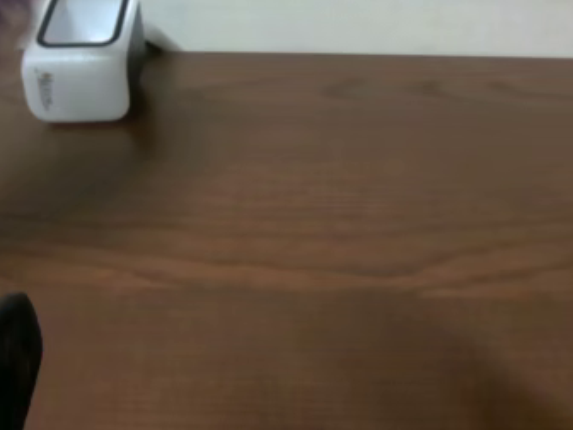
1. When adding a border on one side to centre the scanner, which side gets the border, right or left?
left
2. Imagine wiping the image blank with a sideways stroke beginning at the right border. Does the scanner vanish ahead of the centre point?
no
